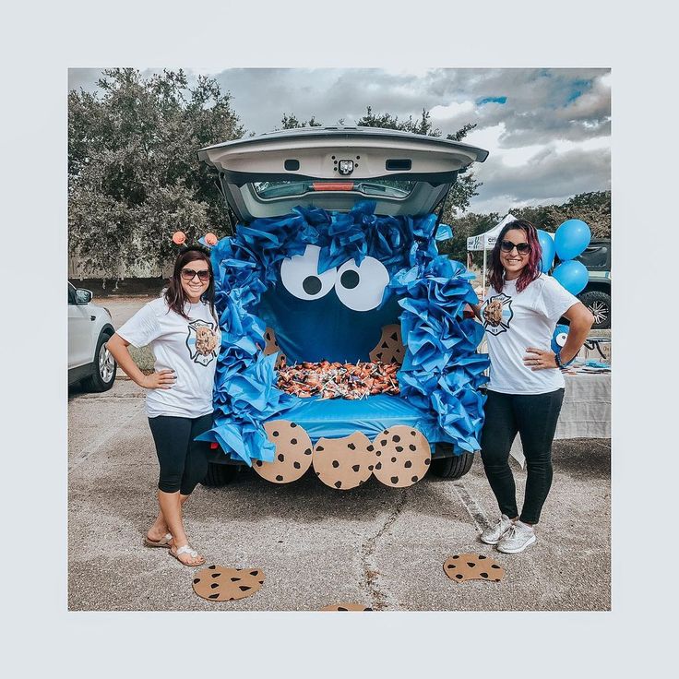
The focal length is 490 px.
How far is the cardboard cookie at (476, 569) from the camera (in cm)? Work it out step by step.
Endpoints: (442, 569), (502, 568)
Actual size ≈ 29.3 cm
Apparent size = sqrt((502 - 442)^2 + (569 - 568)^2) = 60 px
Depth = focal length * actual size / apparent size = 490 * 29.3 / 60 = 239.3 cm
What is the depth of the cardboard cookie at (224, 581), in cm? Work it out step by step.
Endpoints: (192, 581), (262, 587)
Actual size ≈ 32.5 cm
Apparent size = sqrt((262 - 192)^2 + (587 - 581)^2) = 70 px
Depth = focal length * actual size / apparent size = 490 * 32.5 / 70 = 227.5 cm
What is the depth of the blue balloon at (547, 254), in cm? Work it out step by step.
Endpoints: (545, 230), (549, 273)
Actual size ≈ 28.0 cm
Apparent size = sqrt((549 - 545)^2 + (273 - 230)^2) = 43 px
Depth = focal length * actual size / apparent size = 490 * 28.0 / 43 = 319.1 cm
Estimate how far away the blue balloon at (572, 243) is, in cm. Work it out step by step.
Endpoints: (571, 219), (571, 260)
Actual size ≈ 26.5 cm
Apparent size = 260 - 219 = 41 px
Depth = focal length * actual size / apparent size = 490 * 26.5 / 41 = 316.7 cm
